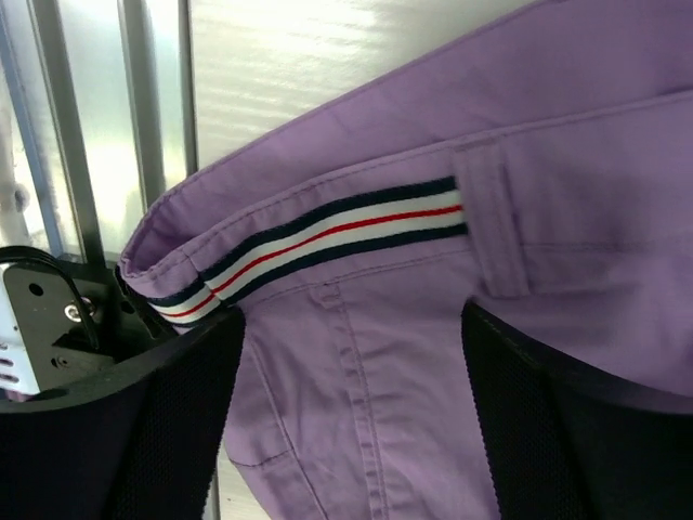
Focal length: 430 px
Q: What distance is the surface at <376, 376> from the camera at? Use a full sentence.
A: From the viewpoint of this photo, the surface at <376, 376> is 17.8 cm away.
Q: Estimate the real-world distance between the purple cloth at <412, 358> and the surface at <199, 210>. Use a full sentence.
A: A straight line from the purple cloth at <412, 358> to the surface at <199, 210> would be 9.9 cm long.
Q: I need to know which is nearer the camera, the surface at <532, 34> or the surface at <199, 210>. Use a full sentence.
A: Of the surface at <532, 34> and the surface at <199, 210>, the shallower in depth is the surface at <532, 34>.
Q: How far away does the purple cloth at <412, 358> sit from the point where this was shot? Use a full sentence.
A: The estimated depth of the purple cloth at <412, 358> from the camera is 17.1 cm.
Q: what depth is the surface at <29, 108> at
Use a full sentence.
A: In this image, the depth of the surface at <29, 108> is roughly 14.6 cm.
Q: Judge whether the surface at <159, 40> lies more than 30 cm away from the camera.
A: no
